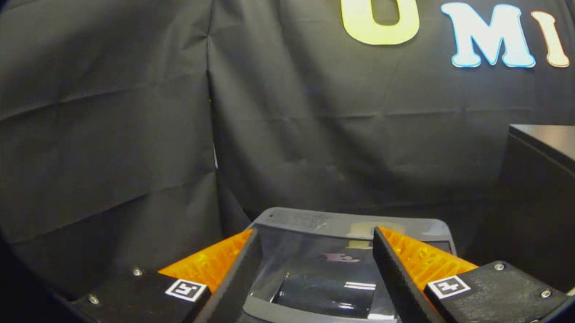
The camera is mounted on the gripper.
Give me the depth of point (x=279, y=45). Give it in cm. approximately 71.7 cm
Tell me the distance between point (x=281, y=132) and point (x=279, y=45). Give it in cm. approximately 34.6 cm
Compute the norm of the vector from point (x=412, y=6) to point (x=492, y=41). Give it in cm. approximately 33.9 cm
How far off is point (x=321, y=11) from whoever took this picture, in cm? approximately 66.4 cm
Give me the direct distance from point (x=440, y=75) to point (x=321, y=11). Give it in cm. approximately 49.2 cm
